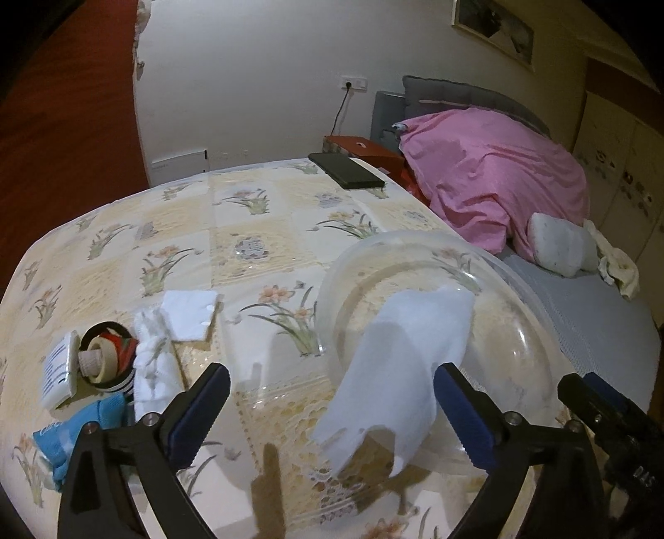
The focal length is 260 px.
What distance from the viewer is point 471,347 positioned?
0.20 metres

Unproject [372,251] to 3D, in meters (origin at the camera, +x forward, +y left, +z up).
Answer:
(0.275, -0.042, 0.044)

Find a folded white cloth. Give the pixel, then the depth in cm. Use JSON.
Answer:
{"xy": [189, 309], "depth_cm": 19.1}

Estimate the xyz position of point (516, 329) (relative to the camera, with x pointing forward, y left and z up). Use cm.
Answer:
(22.2, -19.7, -4.0)

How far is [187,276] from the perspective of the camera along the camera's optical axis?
22.5cm

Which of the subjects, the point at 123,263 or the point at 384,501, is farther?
the point at 123,263

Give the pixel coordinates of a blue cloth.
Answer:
(71, 435)

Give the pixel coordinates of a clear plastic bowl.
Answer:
(519, 299)

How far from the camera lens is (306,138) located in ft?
4.83

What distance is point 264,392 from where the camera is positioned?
6.45 inches

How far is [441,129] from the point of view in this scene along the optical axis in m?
1.11

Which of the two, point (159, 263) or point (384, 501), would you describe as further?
point (159, 263)

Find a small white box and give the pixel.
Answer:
(60, 373)

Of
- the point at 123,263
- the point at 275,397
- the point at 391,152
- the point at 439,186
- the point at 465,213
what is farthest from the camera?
the point at 391,152

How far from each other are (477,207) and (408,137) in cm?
68.9

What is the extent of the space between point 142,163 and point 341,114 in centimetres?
136.1

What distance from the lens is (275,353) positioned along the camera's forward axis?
18.6cm

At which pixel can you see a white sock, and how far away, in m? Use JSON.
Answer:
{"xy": [154, 361], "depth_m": 0.138}

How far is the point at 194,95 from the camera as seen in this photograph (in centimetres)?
103.1

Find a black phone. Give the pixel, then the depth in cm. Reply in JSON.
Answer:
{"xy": [347, 170], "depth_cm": 41.3}

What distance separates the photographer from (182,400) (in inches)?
2.88

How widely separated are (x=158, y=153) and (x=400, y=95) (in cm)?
164.1

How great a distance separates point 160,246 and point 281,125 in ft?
4.98
